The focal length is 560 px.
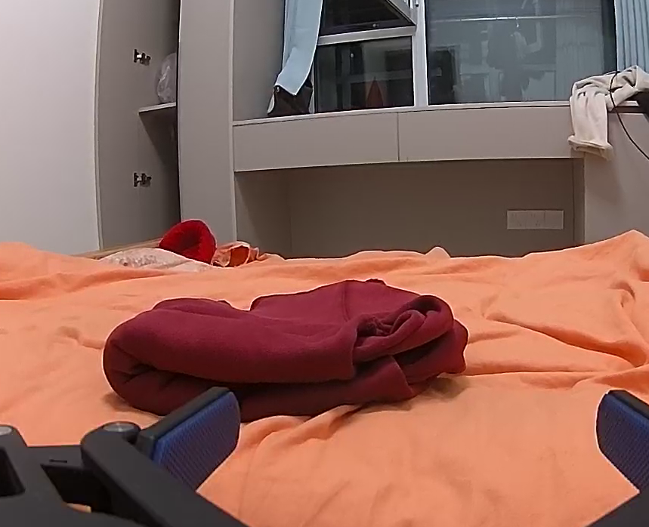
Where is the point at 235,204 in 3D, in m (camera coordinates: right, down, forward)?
(-0.367, -0.235, 2.264)

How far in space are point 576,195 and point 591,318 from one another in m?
1.758

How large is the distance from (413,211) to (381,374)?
7.313 ft

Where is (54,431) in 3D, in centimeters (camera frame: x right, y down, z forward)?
(-17.2, 10.2, 30.9)

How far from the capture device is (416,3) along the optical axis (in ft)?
8.232

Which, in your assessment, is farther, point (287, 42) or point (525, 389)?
point (287, 42)

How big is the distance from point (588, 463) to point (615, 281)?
1.335 feet

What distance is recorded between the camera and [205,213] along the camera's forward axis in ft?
7.581

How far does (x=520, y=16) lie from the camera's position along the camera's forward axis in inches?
98.83

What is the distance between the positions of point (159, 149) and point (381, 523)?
256.6cm

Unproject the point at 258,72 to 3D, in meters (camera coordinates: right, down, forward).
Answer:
(-0.312, -0.833, 2.368)

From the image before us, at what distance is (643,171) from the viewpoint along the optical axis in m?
1.680

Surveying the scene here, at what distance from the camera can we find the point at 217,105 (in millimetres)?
2228

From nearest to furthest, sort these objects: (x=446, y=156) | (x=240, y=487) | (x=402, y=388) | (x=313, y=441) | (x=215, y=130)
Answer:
(x=240, y=487) < (x=313, y=441) < (x=402, y=388) < (x=446, y=156) < (x=215, y=130)

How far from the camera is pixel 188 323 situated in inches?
14.43

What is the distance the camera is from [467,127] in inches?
74.81

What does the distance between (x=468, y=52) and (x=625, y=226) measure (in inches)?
52.31

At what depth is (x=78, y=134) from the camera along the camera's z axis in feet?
6.921

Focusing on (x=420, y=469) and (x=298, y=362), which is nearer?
(x=420, y=469)

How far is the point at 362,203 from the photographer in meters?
2.591

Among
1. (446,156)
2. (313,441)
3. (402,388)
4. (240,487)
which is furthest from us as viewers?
(446,156)

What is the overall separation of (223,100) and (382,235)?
3.112 ft

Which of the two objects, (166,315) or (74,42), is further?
(74,42)
